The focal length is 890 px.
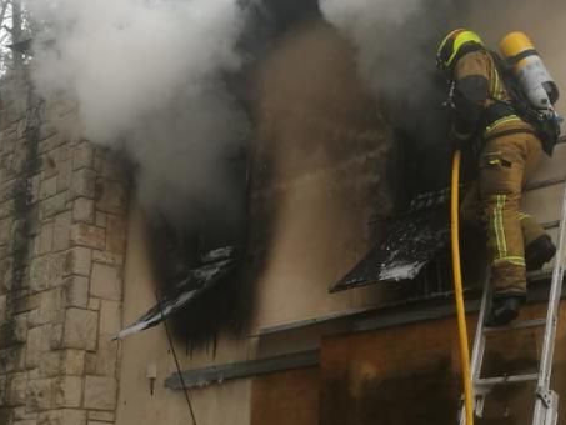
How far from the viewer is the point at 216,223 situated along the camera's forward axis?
6.46 m

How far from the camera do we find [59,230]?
701cm

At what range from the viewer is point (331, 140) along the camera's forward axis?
18.9ft

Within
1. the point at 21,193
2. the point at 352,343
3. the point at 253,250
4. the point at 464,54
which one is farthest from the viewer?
the point at 21,193

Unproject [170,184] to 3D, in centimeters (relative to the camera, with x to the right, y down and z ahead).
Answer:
(-84, -21, 685)

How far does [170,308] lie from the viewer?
591 cm

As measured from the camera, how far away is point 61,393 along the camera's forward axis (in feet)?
21.1

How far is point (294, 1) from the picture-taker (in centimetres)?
607

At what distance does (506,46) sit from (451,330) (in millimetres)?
1480

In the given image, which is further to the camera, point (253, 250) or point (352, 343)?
point (253, 250)

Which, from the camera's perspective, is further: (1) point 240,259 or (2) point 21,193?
(2) point 21,193

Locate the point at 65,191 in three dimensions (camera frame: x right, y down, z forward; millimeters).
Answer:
(-1659, -162, 7091)

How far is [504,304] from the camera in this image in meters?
3.83

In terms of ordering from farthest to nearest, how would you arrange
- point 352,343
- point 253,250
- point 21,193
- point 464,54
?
point 21,193, point 253,250, point 352,343, point 464,54

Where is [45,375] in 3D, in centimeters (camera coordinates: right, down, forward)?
(-168, 116, 662)

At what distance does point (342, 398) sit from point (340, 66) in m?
2.20

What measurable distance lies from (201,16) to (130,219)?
1722 mm

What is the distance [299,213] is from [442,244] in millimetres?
1510

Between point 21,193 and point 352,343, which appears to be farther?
point 21,193

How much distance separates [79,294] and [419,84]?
120 inches

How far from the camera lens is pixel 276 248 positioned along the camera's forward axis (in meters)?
5.86

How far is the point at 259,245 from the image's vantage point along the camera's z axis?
19.7 feet

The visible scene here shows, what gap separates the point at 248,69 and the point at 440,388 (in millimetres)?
2993
